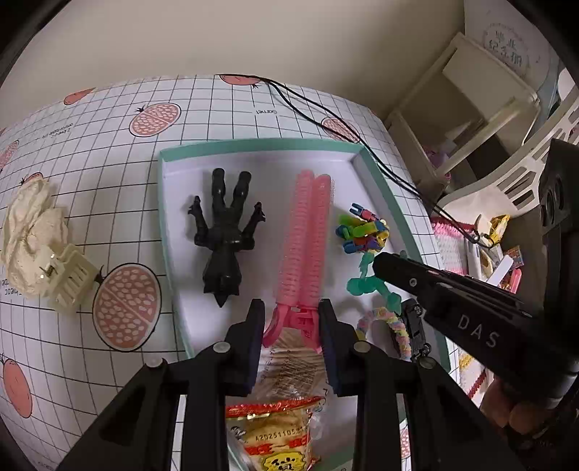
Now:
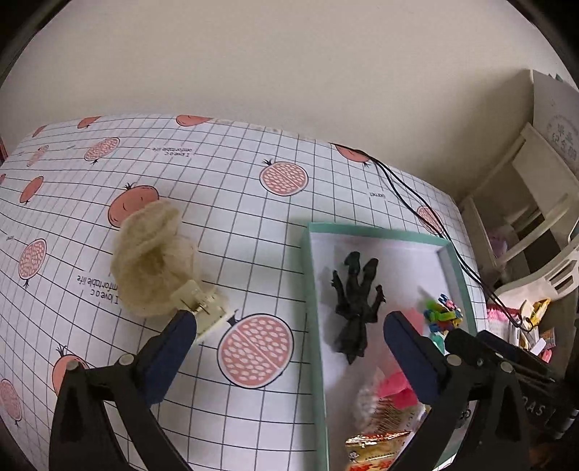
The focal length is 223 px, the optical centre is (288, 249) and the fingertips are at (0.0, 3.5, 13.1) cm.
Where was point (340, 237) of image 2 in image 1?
[207, 158]
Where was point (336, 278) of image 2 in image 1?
[196, 203]
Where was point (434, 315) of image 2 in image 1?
[347, 231]
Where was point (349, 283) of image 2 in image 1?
[213, 206]
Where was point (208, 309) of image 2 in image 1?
[57, 269]
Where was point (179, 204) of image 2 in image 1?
[57, 178]
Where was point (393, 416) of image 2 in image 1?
[302, 372]
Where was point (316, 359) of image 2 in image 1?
[177, 306]
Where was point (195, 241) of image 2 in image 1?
[67, 209]
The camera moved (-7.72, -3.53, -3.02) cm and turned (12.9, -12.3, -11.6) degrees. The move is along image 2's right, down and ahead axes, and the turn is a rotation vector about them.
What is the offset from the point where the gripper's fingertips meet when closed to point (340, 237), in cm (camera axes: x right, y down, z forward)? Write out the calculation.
In image 1: (207, 158)
Lens distortion: too large to triangulate
Depth by eye: about 24.1 cm
Right of the camera: about 5.8 cm
Down from the camera: about -1.3 cm
From the fingertips = (right, down, depth) - fingertips = (5.8, -1.3, 24.1) - (0.0, 3.5, 13.1) = (5.8, -4.8, 11.0) cm
Would closing now pinch that exact spot? no
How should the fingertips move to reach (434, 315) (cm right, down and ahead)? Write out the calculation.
In image 1: (347, 231)
Lens distortion: too large to triangulate
Depth by eye: about 21.1 cm
Right of the camera: about 17.0 cm
Down from the camera: about 7.8 cm
From the fingertips = (right, down, depth) - fingertips = (17.0, 7.8, 21.1) - (0.0, 3.5, 13.1) = (17.0, 4.3, 8.0) cm
Would closing now pinch that exact spot? no
